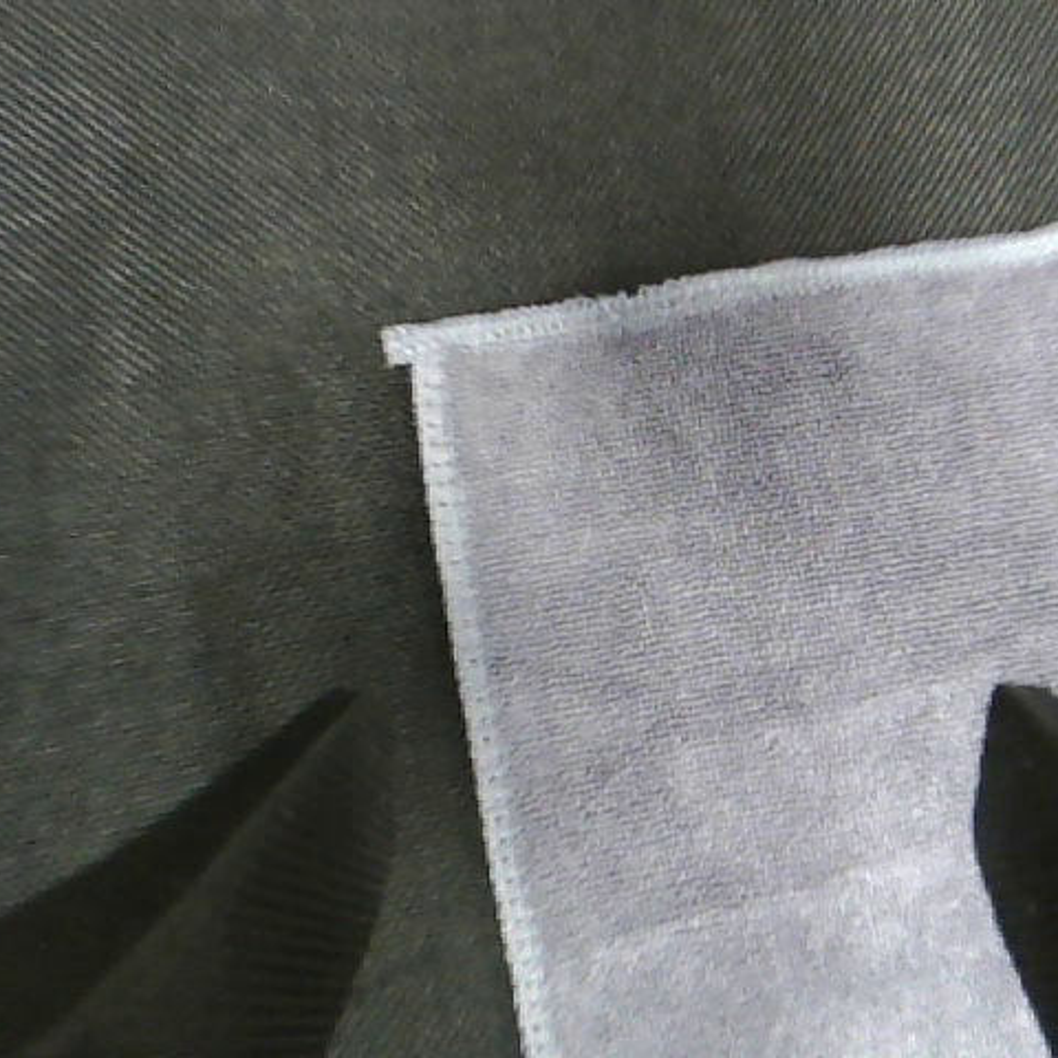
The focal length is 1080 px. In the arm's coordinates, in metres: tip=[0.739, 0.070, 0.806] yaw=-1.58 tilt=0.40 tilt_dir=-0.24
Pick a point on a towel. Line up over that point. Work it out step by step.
Towel: at (865, 662)
Spot straight below the gripper: (634, 670)
Gap right in the picture ≈ 0.042 m
Gap up in the picture ≈ 0.002 m
Picture right, in the arm's axes = (cos(yaw), sin(yaw)) = (cos(-1.58), sin(-1.58)) = (-0.009, -1.000)
Picture up, in the arm's axes = (-sin(yaw), cos(yaw)) = (1.000, -0.009)
Move = gap right * picture right + gap up * picture up = 0.042 * (-0.009, -1.000) + 0.002 * (1.000, -0.009) = (0.002, -0.042) m
Target = tip + move = (0.739, 0.070) + (0.002, -0.042) = (0.741, 0.028) m
Distance to move = sqrt(0.002^2 + (-0.042)^2) = 0.042 m
Lined up before moving (within 0.02 m)? 0.042 >= 0.02, so no
